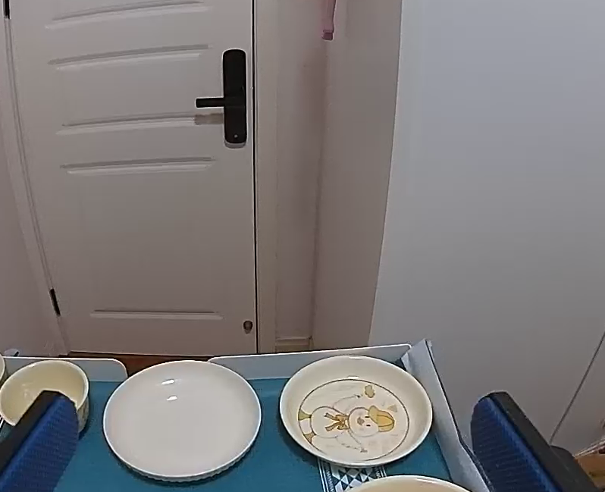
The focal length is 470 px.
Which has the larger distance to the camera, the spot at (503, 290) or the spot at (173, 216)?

The spot at (173, 216).

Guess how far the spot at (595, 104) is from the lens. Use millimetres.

535 millimeters.

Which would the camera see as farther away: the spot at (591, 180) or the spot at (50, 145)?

The spot at (50, 145).

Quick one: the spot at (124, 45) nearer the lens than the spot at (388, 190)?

No.

